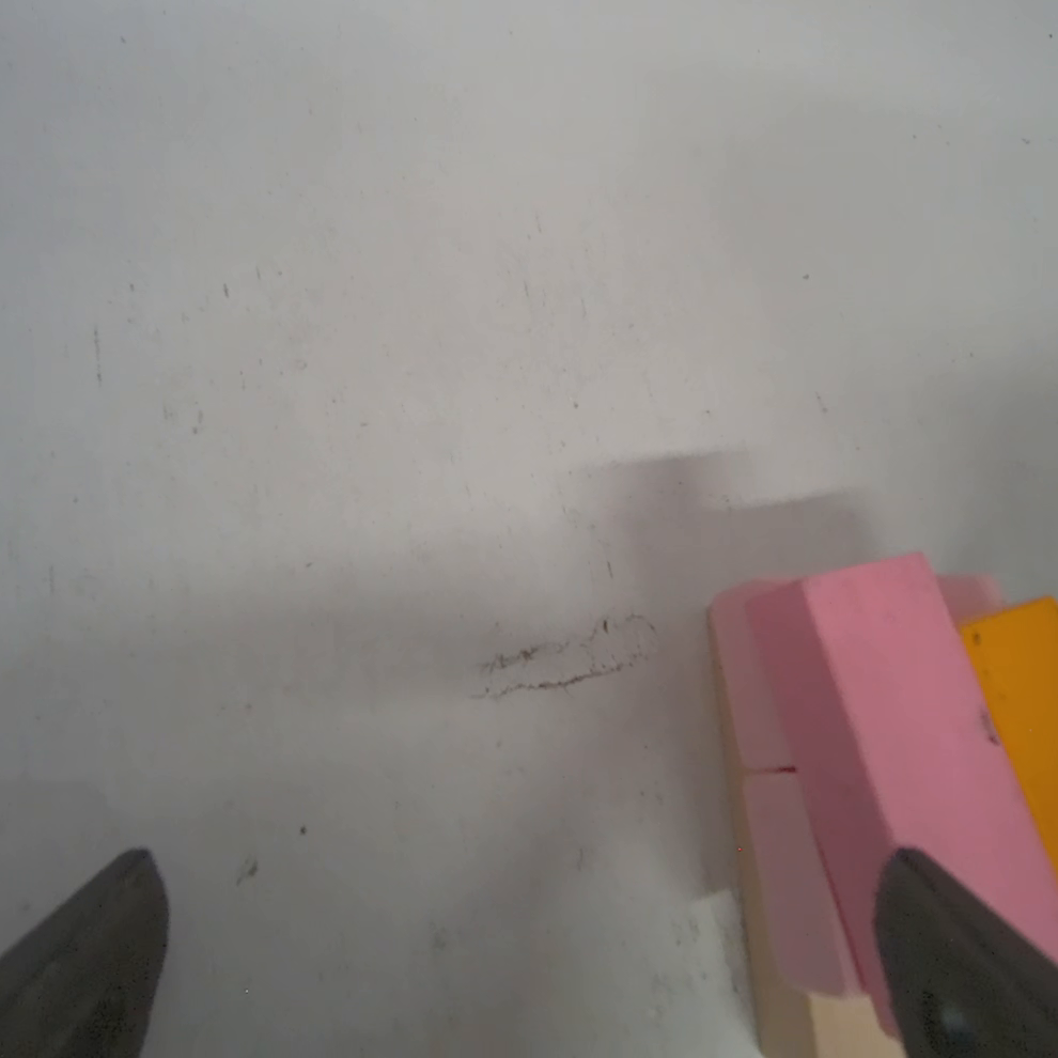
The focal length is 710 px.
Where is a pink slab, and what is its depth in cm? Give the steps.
Pixel: (901, 761)
Edge pixels: (812, 822), (1008, 760)
Size in the image = √((1008 − 812)² + (822 − 760)²) = 206 px
True size ≈ 3.2 cm
Distance = focal length × true size ÷ size in the image = 710 × 3.2 ÷ 206 = 11.0 cm
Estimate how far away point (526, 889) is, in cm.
11.8
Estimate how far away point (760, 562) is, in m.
0.160
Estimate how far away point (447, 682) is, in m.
0.125
